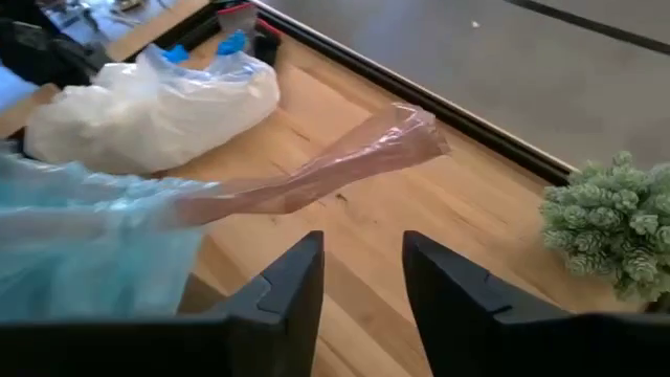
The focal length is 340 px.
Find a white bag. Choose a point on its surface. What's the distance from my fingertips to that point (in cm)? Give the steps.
Where the fingertips would meet: at (367, 246), depth ≈ 10.9 cm
White bag: at (131, 125), depth ≈ 50.7 cm
Forward = object depth - fingertip depth = 50.7 - 10.9 = 39.8 cm
Right of the fingertips ≈ -31.8 cm
Down from the fingertips ≈ -11.4 cm
Distance = √(forward² + right² + down²) = √(39.8² + (-31.8)² + (-11.4)²) = 52.2 cm
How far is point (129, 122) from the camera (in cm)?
50.6
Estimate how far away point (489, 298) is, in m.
0.063
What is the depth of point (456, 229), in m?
0.450
